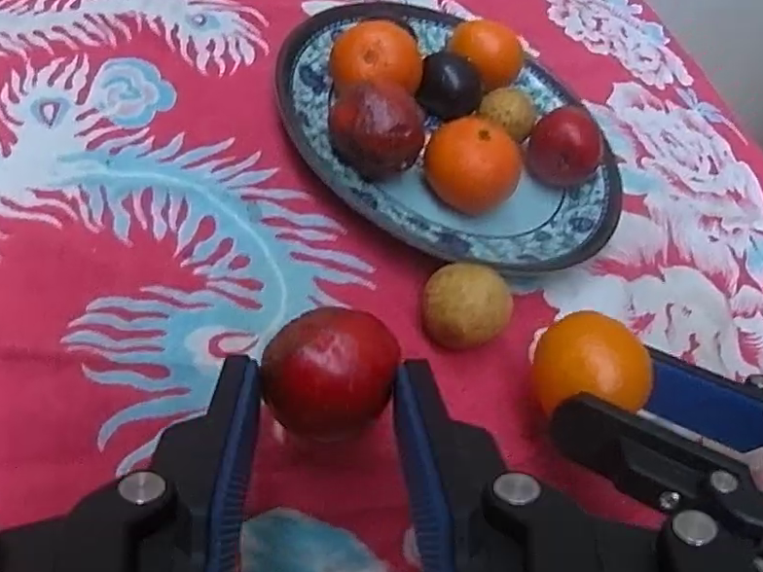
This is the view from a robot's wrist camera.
Input: Sorting by position in the frame with the highest in the image listed first, which of the tan fruit at (467, 304) or the small yellow fruit at (504, 107) comes first?
Output: the small yellow fruit
Input: In OpenGL-style texture coordinates with v = 0 at the bottom of the image, which has the smaller v, the small yellow fruit at (504, 107) or the dark red fruit at (326, 375)?
Output: the dark red fruit
Input: Would the dark red fruit at (326, 375) need a longer hook than the small yellow fruit at (504, 107) to pull it in to the camera?
Output: no
Input: Making a two-panel strip of the dark red fruit at (326, 375) and the tan fruit at (467, 304) arranged as they are in the photo, which panel goes on the right, the dark red fruit at (326, 375) or the tan fruit at (467, 304)?
Output: the tan fruit
Input: If the small yellow fruit at (504, 107) and the dark red fruit at (326, 375) were lined up directly in front of the lens without changing how far each is from it, which would be at least partly hidden, the small yellow fruit at (504, 107) or the dark red fruit at (326, 375)?
Output: the small yellow fruit
